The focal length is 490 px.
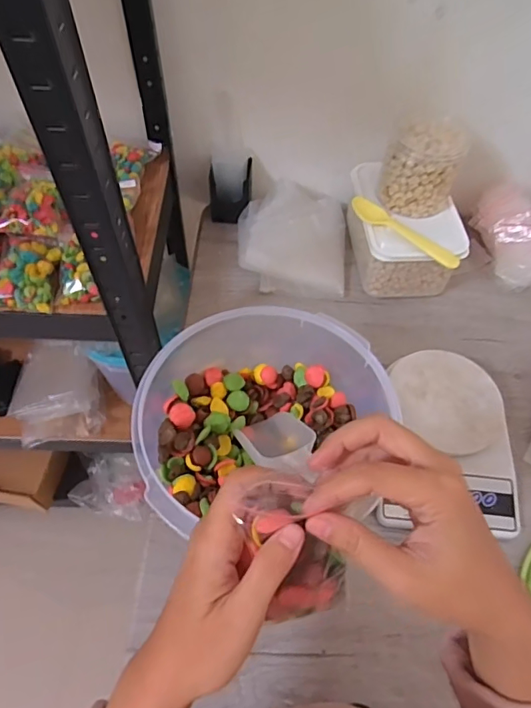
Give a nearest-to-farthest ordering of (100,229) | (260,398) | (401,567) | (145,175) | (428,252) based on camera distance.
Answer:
(401,567), (100,229), (260,398), (428,252), (145,175)

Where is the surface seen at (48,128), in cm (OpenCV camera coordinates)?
(-15.8, -16.4, 36.5)

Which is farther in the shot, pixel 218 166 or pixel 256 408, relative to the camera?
pixel 218 166

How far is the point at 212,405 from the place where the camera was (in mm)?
459

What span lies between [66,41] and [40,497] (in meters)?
1.05

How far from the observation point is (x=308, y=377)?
47.9 cm

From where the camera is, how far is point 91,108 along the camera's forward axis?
15.09 inches

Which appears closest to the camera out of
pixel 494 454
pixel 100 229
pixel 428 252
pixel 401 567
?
pixel 401 567

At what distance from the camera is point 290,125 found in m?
0.72

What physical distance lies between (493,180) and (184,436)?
24.25 inches

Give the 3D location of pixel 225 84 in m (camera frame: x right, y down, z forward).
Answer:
(-0.054, -0.365, 0.678)

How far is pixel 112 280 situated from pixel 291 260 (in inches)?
11.56

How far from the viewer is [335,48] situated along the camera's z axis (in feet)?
2.12

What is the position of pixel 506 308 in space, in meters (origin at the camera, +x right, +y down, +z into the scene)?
(0.346, -0.065, 0.707)

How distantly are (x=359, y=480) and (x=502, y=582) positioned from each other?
82mm

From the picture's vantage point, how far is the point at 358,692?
0.45m

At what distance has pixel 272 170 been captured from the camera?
0.76 m

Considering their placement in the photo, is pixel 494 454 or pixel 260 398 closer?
pixel 260 398

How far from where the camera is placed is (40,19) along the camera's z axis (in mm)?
307

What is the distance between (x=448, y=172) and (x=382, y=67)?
0.562 ft

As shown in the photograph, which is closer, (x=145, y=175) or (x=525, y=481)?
(x=525, y=481)

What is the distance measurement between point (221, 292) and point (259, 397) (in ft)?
0.82

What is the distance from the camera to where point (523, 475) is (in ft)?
1.82
